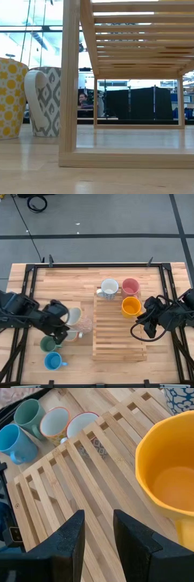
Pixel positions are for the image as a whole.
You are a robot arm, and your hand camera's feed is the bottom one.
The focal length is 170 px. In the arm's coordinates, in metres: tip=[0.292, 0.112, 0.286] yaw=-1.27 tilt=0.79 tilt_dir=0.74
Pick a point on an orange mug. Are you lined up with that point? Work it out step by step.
Orange mug: pixel (188, 473)
Going straight down, the gripper lands at: (132, 532)
Gap right in the image: about 0.073 m
Gap up in the image: about 0.066 m
Image right, in the arm's axes = (cos(yaw), sin(yaw)) = (cos(-1.27), sin(-1.27)) = (0.296, -0.955)
Image up, in the arm's axes = (-sin(yaw), cos(yaw)) = (0.955, 0.296)
Move = gap right * image right + gap up * image up = 0.073 * (0.296, -0.955) + 0.066 * (0.955, 0.296) = (0.085, -0.050) m
Goal = tip + move = (0.292, 0.112) + (0.085, -0.050) = (0.377, 0.062) m
Distance to move = sqrt(0.085^2 + (-0.050)^2) = 0.099 m
Lined up (within 0.02 m)? 0.099 >= 0.02, so no
